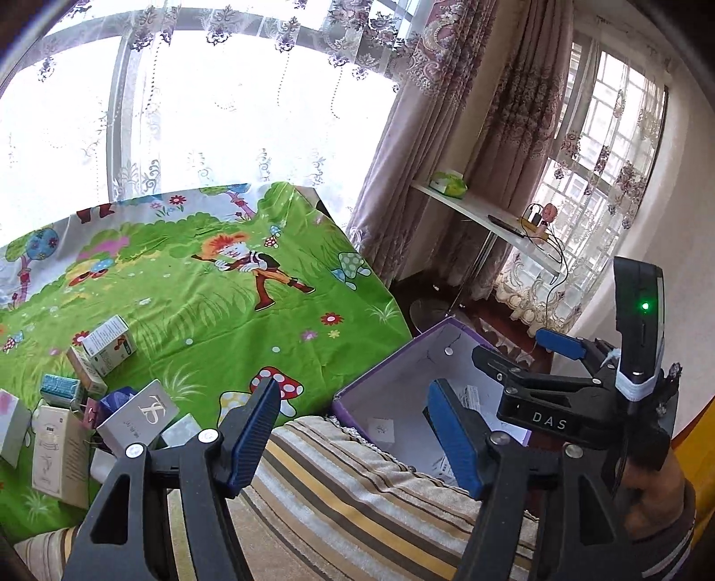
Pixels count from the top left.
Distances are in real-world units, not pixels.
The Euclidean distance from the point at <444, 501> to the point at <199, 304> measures 40cm.
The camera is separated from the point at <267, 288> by 45cm.
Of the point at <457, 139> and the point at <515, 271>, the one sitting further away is the point at <515, 271>.
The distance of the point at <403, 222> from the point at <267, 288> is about 92cm.
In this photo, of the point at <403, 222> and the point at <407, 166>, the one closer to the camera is the point at <407, 166>.
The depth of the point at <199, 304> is 38cm.
